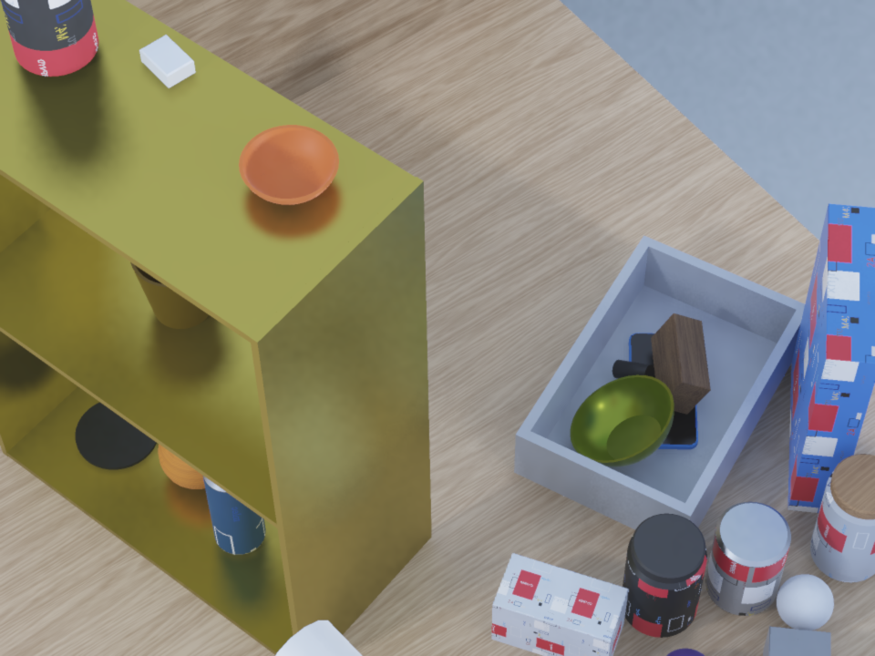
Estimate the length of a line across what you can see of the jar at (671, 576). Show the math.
Physical size ≈ 7.6 cm
Endpoints: (625, 568), (702, 583)
Apparent size = √((702 - 625)² + (583 - 568)²) = 78 px
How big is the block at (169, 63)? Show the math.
Physical size ≈ 4.4 cm
Endpoints: (149, 44), (185, 78)
Apparent size = √((185 - 149)² + (78 - 44)²) = 50 px
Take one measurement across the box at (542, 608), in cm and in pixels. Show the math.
Physical size ≈ 12.5 cm
Endpoints: (497, 594), (620, 632)
Apparent size = √((620 - 497)² + (632 - 594)²) = 129 px
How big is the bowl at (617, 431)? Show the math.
Physical size ≈ 10.5 cm
Endpoints: (603, 463), (644, 375)
Apparent size = √((644 - 603)² + (463 - 375)²) = 97 px
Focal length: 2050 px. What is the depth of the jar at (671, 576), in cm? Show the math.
Depth = focal length × physical size / apparent size = 2050 × 7.6 / 78 = 199.7 cm
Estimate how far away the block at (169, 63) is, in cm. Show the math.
Depth = focal length × physical size / apparent size = 2050 × 4.4 / 50 = 180.4 cm
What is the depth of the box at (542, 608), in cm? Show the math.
Depth = focal length × physical size / apparent size = 2050 × 12.5 / 129 = 198.6 cm
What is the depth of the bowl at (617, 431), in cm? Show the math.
Depth = focal length × physical size / apparent size = 2050 × 10.5 / 97 = 221.9 cm
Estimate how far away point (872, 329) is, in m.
1.950
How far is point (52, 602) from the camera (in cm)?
210.3
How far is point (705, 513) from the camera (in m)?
2.149
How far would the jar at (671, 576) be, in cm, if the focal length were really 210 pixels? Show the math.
Depth = focal length × physical size / apparent size = 210 × 7.6 / 78 = 20.5 cm
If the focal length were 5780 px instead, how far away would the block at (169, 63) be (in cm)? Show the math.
Depth = focal length × physical size / apparent size = 5780 × 4.4 / 50 = 508.6 cm
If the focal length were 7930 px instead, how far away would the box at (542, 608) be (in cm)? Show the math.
Depth = focal length × physical size / apparent size = 7930 × 12.5 / 129 = 768.4 cm
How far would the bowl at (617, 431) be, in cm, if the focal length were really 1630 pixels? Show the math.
Depth = focal length × physical size / apparent size = 1630 × 10.5 / 97 = 176.4 cm
